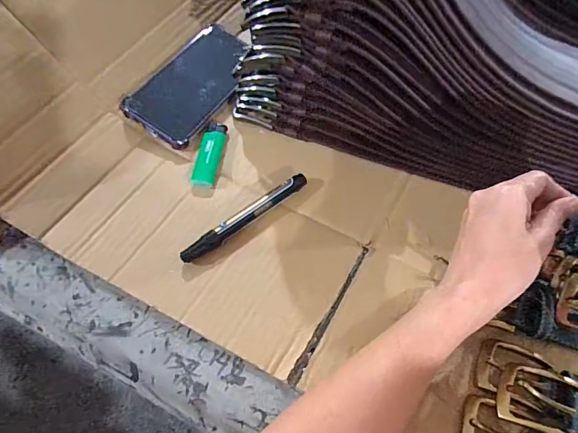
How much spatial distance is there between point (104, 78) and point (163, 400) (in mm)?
333

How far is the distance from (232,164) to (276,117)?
70mm

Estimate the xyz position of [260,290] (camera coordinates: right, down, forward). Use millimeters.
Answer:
(-25, 67, 337)

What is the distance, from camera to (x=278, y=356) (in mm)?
300

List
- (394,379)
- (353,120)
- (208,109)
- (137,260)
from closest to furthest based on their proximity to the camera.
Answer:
(394,379)
(137,260)
(353,120)
(208,109)

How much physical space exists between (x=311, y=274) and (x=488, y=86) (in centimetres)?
23.2

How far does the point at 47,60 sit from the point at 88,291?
0.751 feet

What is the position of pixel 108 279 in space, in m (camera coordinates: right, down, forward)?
(-0.158, 0.057, 0.346)

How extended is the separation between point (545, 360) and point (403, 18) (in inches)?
12.04

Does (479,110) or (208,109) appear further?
(208,109)

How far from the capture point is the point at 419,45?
1.119 ft

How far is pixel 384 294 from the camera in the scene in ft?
1.095

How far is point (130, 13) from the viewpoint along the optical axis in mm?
448

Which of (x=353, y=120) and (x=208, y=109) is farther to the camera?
(x=208, y=109)

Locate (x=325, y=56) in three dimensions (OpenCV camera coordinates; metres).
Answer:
(0.035, -0.142, 0.359)

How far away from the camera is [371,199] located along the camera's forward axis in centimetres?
39.6

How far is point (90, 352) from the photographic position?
0.320 metres

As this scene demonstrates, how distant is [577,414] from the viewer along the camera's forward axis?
250mm

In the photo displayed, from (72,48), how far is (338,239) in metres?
0.329

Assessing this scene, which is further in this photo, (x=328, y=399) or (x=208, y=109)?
(x=208, y=109)

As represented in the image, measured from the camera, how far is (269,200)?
377 millimetres

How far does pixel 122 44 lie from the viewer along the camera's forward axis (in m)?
0.444

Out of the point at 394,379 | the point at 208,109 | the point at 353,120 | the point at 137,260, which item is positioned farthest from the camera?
the point at 208,109
